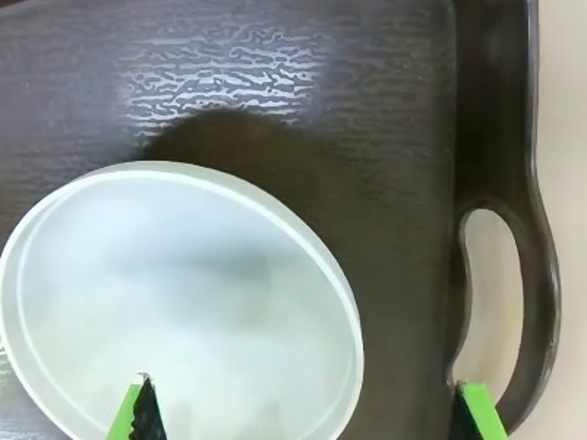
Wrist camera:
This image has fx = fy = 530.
Along the viewing direction, how far away is pixel [558, 171]? Report lengths in cm. Answer: 17.2
between pixel [198, 60] and pixel [564, 315] which is further from camera Answer: pixel [564, 315]
For this photo, is pixel [10, 222] or pixel [92, 436] closer to the camera? Answer: pixel [92, 436]
Give me the range from the camera to pixel [264, 122]. Report lengths in cm. Answer: 17.3
Please tell me the depth of pixel [494, 155] as seen from the camera. Report lengths in cm. Answer: 15.7
How distant is pixel [10, 222] from pixel [264, 122]? Report lengths in cm. Answer: 11.3
